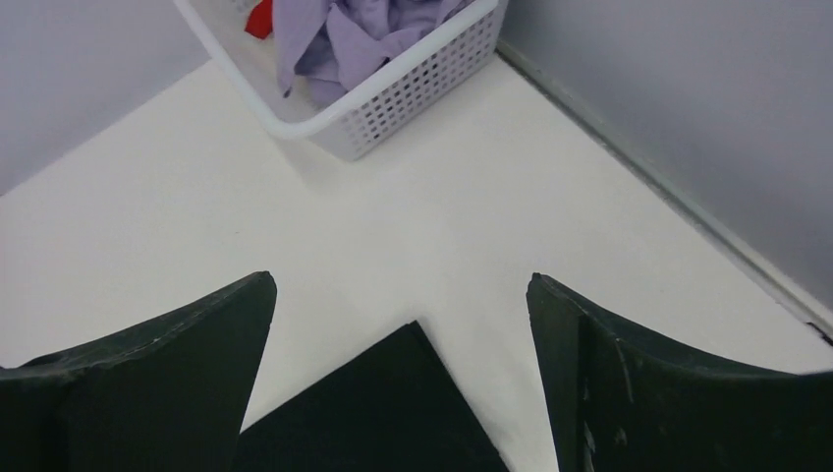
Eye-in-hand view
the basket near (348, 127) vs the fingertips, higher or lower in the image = higher
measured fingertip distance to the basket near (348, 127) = 23.9 centimetres
